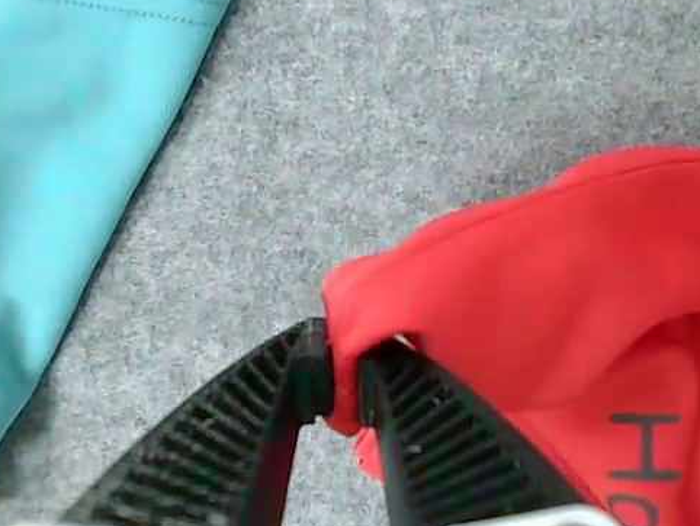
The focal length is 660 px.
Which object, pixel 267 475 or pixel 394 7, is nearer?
pixel 267 475

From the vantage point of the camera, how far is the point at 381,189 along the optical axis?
0.197 m

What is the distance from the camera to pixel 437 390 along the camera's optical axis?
10.8 cm

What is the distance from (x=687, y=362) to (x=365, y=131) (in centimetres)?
10.7

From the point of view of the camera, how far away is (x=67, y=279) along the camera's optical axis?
20.6cm

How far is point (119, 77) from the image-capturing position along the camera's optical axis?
0.196 metres

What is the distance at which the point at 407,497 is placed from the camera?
0.087 metres

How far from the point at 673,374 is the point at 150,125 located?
16.0 centimetres

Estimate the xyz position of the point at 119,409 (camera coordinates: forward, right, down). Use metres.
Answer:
(0.211, -0.072, 0.045)

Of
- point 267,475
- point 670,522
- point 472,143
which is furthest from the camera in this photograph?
point 472,143

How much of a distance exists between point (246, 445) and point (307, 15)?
14.5cm

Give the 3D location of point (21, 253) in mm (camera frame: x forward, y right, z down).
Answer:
(202, -99, -3)

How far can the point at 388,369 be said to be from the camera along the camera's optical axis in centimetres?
11.6

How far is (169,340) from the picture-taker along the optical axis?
20.8cm

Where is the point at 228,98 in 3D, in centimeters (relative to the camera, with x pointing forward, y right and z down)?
(20.4, -3.8, -5.1)

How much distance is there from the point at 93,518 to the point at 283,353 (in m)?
0.046

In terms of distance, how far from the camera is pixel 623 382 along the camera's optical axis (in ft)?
0.540

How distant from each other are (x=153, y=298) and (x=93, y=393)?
0.035 metres

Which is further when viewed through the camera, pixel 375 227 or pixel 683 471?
pixel 375 227

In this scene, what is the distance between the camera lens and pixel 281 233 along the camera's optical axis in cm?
20.2

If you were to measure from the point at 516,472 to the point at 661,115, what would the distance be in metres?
0.134

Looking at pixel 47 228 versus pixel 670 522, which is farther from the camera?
pixel 47 228

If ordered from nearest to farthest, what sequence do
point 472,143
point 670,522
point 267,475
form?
point 267,475 → point 670,522 → point 472,143
